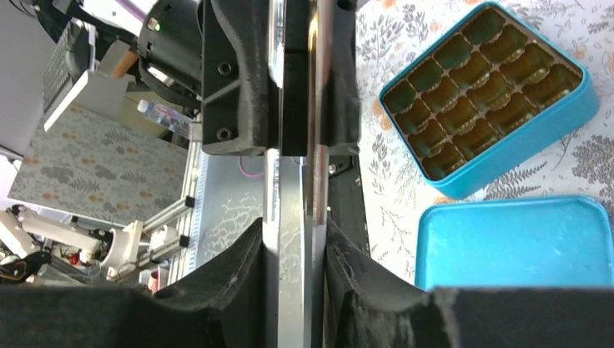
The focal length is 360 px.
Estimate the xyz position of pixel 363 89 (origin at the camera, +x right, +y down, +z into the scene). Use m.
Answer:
(0.097, -0.146, 0.633)

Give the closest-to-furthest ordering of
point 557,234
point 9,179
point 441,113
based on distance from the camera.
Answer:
point 557,234 < point 441,113 < point 9,179

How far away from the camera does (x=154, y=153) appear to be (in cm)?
238.9

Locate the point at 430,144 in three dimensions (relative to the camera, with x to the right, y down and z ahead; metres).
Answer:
(0.151, -0.036, 0.449)

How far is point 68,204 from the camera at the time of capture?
73.89 inches

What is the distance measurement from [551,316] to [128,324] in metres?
0.039

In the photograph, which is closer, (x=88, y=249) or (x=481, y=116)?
(x=481, y=116)

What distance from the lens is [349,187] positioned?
0.573 m

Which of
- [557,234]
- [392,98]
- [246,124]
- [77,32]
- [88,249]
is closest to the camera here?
[246,124]

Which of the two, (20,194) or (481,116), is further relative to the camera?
(20,194)

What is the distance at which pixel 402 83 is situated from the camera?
509mm

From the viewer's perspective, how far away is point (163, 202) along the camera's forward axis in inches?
88.90

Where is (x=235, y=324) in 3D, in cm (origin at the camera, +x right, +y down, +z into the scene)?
(-1.4, 2.9, 6.8)

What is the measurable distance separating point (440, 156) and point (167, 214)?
0.760m

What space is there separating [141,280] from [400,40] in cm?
89.8

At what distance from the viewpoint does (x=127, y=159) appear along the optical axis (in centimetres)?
223.7

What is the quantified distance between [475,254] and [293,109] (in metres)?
0.370

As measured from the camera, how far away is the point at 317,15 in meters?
0.105

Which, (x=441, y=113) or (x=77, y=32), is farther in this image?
(x=77, y=32)

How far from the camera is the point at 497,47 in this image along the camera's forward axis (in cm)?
43.5

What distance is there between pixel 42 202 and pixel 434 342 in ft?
7.340

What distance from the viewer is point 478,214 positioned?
1.368 ft

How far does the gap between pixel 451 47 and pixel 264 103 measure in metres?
0.447
